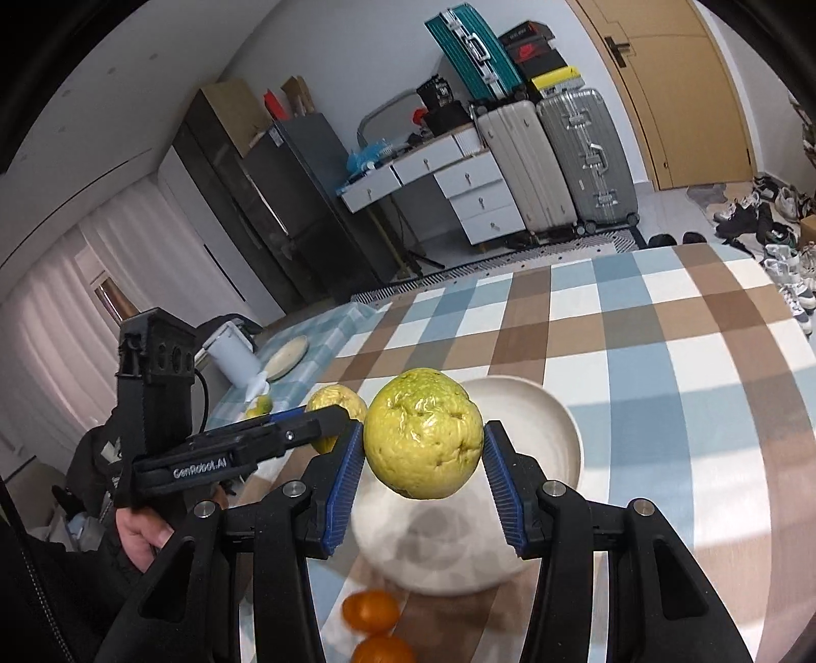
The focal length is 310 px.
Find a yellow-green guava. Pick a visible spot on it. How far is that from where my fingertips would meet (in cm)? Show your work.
Where the fingertips would meet: at (425, 439), depth ≈ 12.9 cm
Yellow-green guava: at (423, 439), depth ≈ 10.4 cm
Forward = object depth - fingertip depth = 10.4 - 12.9 = -2.5 cm
Right of the fingertips ≈ -0.1 cm
Down from the fingertips ≈ -0.7 cm
Total distance = √(forward² + right² + down²) = √((-2.5)² + (-0.1)² + (-0.7)²) = 2.6 cm
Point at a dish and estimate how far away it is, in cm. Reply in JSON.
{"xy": [287, 357], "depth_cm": 100.8}
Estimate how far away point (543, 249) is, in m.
1.589
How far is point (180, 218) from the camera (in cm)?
242.1
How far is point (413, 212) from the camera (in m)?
2.197
